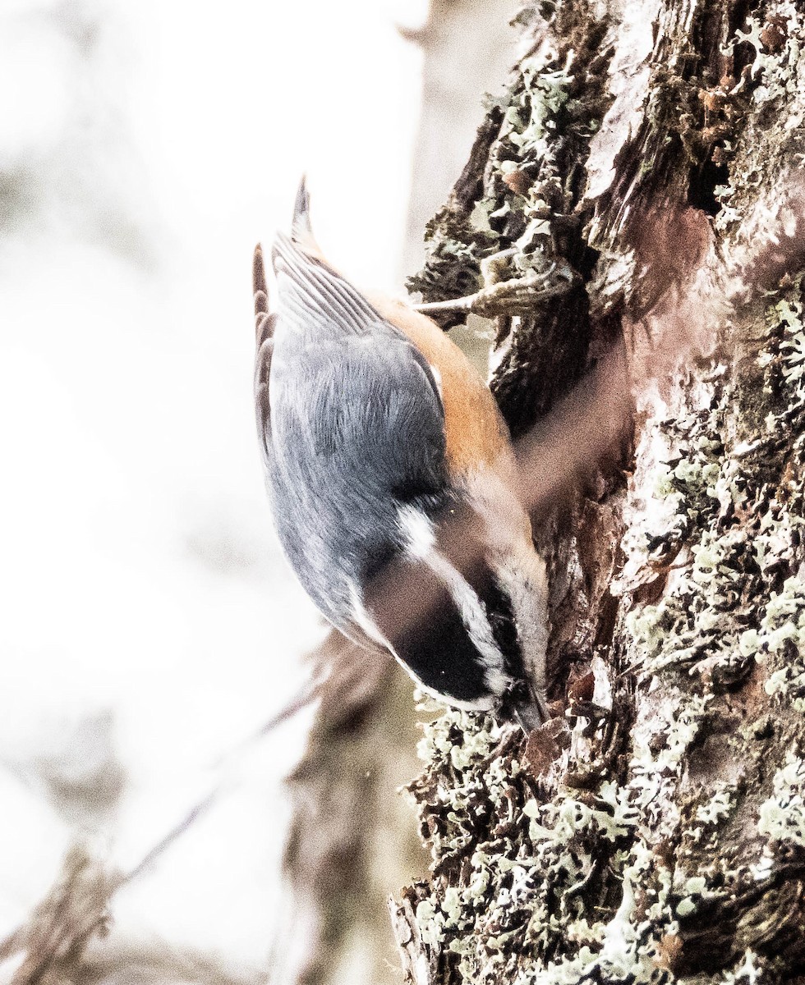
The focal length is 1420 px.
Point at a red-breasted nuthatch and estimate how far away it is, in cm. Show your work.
Location: (395, 484)
Endpoints: (277, 236), (525, 729)
Span in pixels = √((525 − 277)² + (729 − 236)²) = 552 px
Real span ≈ 10.2 cm
Distance from the camera = focal length × real span ÷ span in pixels = 1420 × 10.2 ÷ 552 = 26.2 cm
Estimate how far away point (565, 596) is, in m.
0.25
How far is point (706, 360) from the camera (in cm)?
22.6
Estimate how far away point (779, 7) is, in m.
0.22
